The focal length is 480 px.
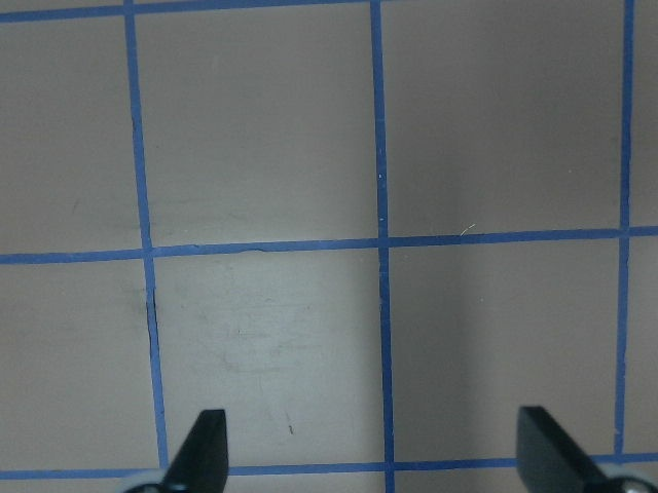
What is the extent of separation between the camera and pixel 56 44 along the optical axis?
1.534ft

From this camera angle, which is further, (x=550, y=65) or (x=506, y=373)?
(x=506, y=373)

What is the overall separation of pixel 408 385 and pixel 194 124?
0.344m

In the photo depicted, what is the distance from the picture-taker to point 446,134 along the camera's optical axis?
18.48 inches

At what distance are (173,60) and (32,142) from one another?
0.544 feet

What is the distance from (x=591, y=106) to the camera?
1.522ft

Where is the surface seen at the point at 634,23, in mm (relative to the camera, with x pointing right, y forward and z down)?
(290, 455, -215)

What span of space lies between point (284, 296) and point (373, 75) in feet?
0.780

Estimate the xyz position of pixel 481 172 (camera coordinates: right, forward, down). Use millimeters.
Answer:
(147, 472, -73)

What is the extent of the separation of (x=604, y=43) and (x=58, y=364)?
639mm

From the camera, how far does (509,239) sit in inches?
18.82

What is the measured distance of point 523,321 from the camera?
486 millimetres

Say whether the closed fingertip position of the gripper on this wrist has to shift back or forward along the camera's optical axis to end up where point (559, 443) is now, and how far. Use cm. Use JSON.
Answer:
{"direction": "back", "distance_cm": 3.9}

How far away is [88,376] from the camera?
0.500 meters

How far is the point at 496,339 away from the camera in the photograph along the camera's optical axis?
0.488 metres

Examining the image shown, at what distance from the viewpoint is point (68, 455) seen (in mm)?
509

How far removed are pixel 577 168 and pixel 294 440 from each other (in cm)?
40.1

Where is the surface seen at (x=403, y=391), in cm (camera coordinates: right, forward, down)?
(7.3, 49.6, 15.3)

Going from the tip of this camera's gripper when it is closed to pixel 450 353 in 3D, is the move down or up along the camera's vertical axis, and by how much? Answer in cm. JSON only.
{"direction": "down", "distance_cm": 5.4}

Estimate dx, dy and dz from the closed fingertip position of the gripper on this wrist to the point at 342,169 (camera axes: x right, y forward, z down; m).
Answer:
(-0.003, 0.314, -0.134)

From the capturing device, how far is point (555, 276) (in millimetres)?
481

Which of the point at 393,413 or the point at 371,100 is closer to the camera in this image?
the point at 371,100

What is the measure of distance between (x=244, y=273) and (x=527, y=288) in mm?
289

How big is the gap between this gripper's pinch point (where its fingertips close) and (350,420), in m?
0.362
